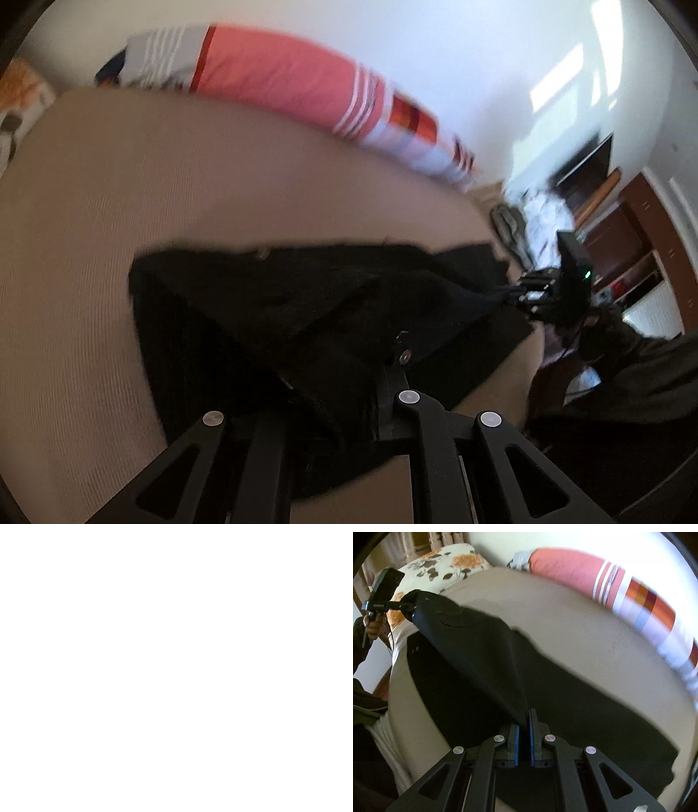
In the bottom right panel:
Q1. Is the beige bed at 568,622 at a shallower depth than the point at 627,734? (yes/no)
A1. no

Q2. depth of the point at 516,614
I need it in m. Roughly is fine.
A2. The depth is 0.30m.

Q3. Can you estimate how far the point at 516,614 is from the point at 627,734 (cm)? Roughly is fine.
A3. They're about 34cm apart.

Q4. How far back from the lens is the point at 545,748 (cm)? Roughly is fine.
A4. Somewhere near 7cm.

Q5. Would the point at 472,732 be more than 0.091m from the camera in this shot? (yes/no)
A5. yes

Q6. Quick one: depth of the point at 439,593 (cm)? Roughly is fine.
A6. Looks like 41cm.

